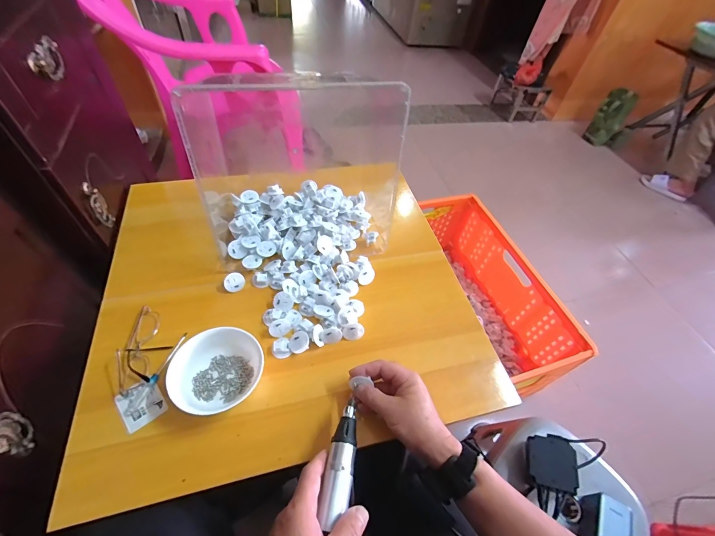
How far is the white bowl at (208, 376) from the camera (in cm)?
44.4
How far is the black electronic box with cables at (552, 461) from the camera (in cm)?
58.0
